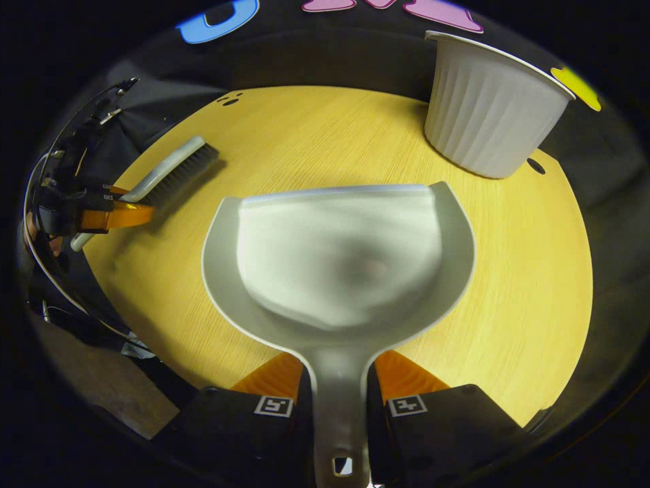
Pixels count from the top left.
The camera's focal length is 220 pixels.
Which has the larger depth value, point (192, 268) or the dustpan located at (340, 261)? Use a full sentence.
Of point (192, 268) and the dustpan located at (340, 261), the one farther from the camera is point (192, 268).
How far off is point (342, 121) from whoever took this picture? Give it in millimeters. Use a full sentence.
From the lens, point (342, 121) is about 338 mm away.
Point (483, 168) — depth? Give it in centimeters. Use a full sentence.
Point (483, 168) sits 22.7 cm from the camera.
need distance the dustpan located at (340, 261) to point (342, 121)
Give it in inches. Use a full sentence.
The distance of the dustpan located at (340, 261) from point (342, 121) is about 12.4 in.
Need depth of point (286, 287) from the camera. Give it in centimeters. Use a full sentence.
Looking through the camera, point (286, 287) is about 17.2 cm away.
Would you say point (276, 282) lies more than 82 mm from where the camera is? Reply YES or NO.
YES
